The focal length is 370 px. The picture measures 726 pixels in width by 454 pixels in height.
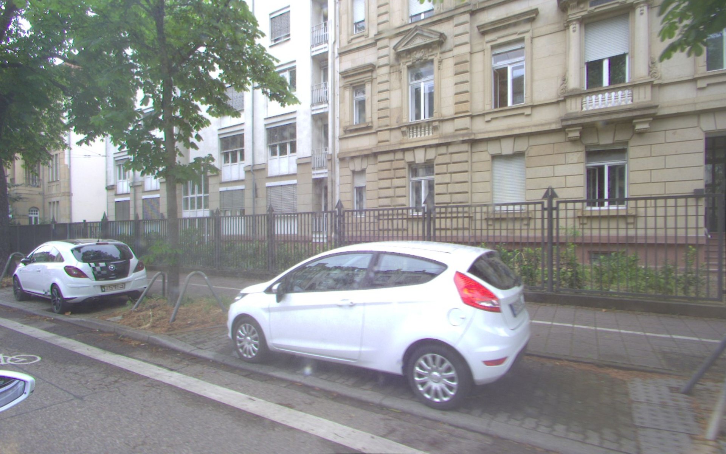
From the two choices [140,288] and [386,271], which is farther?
[140,288]

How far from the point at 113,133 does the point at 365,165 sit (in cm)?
1095

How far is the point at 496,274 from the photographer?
4163 mm

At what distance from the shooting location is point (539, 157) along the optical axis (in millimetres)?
12760

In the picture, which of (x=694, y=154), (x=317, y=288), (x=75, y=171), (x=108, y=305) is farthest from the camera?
(x=75, y=171)

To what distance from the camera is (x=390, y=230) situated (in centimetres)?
1556

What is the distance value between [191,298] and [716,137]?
52.1 ft

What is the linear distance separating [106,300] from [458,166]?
11.7 metres

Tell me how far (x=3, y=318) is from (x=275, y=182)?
42.5 ft

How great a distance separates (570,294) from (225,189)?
1870 cm

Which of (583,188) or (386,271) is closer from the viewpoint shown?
(386,271)

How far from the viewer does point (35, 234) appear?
21136 mm

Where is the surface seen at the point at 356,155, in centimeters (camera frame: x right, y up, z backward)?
(-29, 335, -1648)

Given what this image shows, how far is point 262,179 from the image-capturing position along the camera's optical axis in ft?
64.7

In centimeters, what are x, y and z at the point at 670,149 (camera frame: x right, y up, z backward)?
(903, 239, -1093)

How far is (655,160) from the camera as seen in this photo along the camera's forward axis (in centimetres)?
1108

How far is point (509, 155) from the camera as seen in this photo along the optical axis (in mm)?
13409

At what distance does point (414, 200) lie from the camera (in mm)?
15630

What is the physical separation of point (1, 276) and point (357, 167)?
41.4 feet

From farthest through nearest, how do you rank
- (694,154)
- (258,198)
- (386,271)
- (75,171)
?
1. (75,171)
2. (258,198)
3. (694,154)
4. (386,271)

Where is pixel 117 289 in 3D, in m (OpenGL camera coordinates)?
(-5.40, -1.16, -8.16)

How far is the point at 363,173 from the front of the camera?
54.8 feet

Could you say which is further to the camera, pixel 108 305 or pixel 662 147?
pixel 662 147
